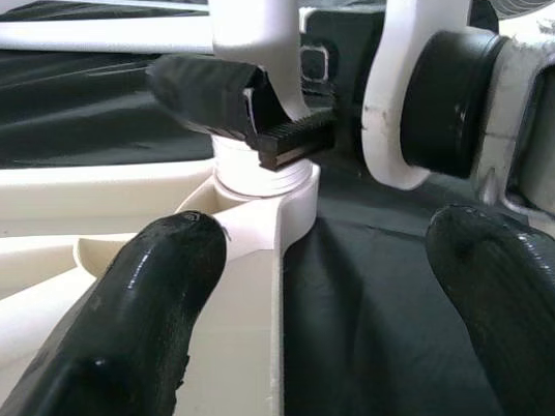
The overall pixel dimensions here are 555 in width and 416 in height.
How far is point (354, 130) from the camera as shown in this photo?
0.436ft

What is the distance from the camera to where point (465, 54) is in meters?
0.108

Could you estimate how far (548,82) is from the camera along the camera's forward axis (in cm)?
9.4

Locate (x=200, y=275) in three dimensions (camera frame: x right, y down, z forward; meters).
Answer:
(-0.015, 0.014, 0.085)

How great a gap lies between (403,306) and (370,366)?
3.7 cm

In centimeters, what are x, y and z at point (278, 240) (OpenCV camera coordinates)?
(0.1, 1.6, 20.6)

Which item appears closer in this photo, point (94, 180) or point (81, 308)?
point (81, 308)

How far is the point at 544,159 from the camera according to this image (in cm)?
9.8

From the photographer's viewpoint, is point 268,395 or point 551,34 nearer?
point 551,34

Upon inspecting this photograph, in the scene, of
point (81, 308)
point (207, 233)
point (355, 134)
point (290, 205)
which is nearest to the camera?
point (81, 308)

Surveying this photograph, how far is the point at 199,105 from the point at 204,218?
73 millimetres

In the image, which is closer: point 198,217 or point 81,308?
point 81,308

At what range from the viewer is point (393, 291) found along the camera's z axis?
212 millimetres

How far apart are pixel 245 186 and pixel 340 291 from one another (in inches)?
2.82

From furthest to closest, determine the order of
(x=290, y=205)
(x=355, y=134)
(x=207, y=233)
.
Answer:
1. (x=290, y=205)
2. (x=355, y=134)
3. (x=207, y=233)

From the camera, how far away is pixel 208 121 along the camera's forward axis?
0.508 ft

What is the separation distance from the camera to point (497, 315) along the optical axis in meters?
0.070

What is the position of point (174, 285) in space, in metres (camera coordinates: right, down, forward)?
(-0.018, 0.013, 0.074)

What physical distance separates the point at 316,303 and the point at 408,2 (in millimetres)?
143

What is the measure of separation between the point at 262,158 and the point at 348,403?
0.354 feet

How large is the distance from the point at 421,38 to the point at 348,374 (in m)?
0.136

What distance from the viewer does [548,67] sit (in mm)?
92

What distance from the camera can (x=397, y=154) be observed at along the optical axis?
0.125 metres
